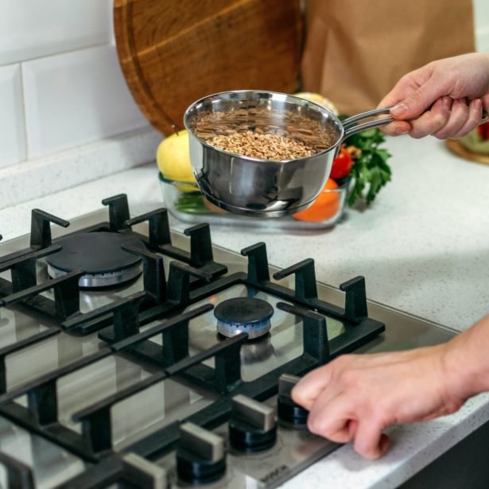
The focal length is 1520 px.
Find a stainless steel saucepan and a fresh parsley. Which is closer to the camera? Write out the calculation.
Stainless steel saucepan: at (269, 175), depth ≈ 150.6 cm
Fresh parsley: at (368, 164), depth ≈ 189.3 cm
Depths: 150.6 < 189.3
Closer: stainless steel saucepan
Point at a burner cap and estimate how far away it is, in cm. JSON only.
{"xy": [96, 258], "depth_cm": 162.0}
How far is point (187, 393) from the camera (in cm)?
143.2
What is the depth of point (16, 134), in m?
1.839
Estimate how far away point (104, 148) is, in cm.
193.7
